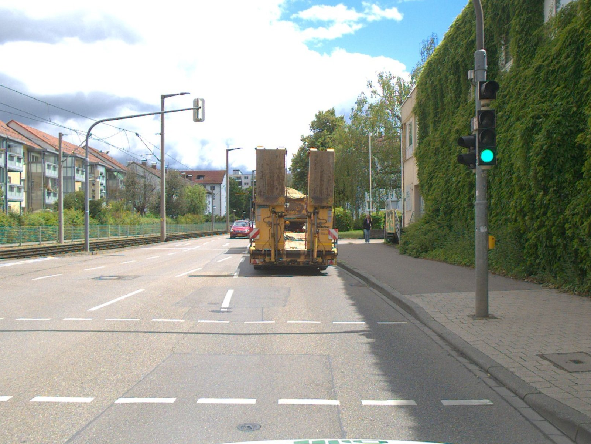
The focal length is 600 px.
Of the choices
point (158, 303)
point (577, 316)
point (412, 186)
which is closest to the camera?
point (577, 316)

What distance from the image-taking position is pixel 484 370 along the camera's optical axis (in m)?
6.40

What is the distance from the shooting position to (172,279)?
16107mm

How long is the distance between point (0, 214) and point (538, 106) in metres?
39.5

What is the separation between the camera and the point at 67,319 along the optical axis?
9495mm

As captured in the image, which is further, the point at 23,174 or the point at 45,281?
the point at 23,174

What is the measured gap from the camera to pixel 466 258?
17.9m

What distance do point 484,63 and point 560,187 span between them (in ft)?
14.1

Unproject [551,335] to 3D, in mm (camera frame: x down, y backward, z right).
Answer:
(1394, -7611, 3299)

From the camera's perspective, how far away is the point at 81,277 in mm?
16688

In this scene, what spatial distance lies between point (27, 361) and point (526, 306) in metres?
7.52

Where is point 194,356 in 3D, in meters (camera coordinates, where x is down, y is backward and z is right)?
(1.51, -7.07, -1.19)

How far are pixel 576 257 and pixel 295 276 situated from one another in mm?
8035

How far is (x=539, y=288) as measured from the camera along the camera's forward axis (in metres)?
11.9

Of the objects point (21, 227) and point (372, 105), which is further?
point (372, 105)

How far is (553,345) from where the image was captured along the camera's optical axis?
7.03m

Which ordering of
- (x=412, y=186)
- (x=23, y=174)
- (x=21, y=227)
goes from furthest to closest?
1. (x=23, y=174)
2. (x=21, y=227)
3. (x=412, y=186)

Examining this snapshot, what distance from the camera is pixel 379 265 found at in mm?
19490

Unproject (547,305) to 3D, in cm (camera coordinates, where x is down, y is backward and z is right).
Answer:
(132, -977, 416)

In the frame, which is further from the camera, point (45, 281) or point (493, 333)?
point (45, 281)

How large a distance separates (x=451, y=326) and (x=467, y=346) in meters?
1.27

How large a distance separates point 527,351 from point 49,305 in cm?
839

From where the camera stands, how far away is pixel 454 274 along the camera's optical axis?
15.4 m
